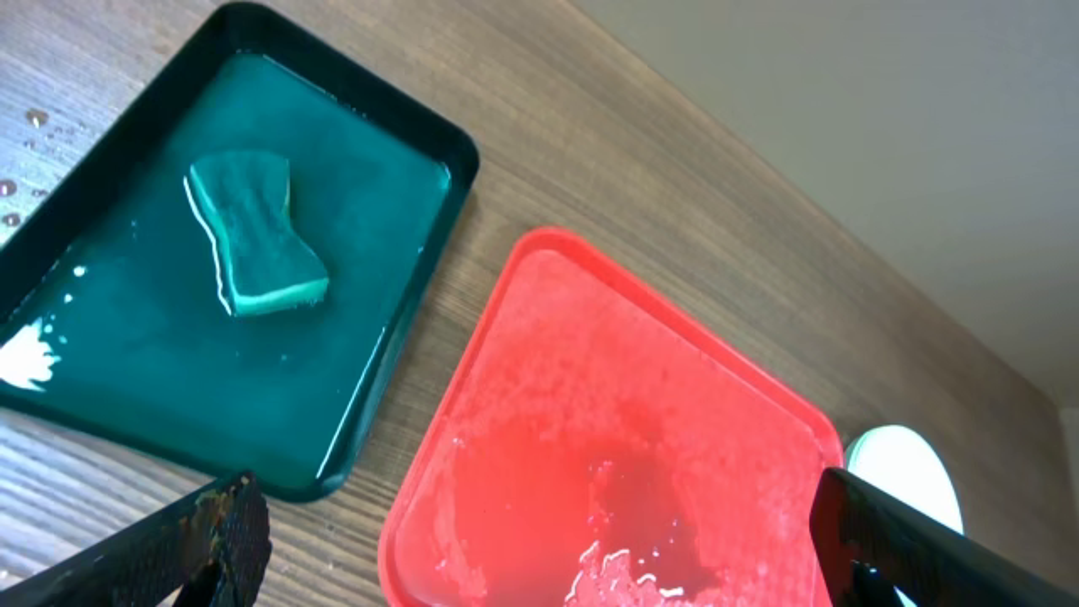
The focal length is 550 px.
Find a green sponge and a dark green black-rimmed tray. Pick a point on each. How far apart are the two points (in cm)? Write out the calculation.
Green sponge: pixel (253, 236), depth ≈ 31.1 cm
Dark green black-rimmed tray: pixel (137, 371), depth ≈ 28.9 cm
Gap across the image ≈ 9.0 cm
Depth gap = 31.1 - 28.9 = 2.2 cm
Distance = √(gap across the image² + depth gap²) = √(9.0² + 2.2²) = 9.3 cm
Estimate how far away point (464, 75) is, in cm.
46.5
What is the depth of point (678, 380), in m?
0.482
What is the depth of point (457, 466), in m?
0.362
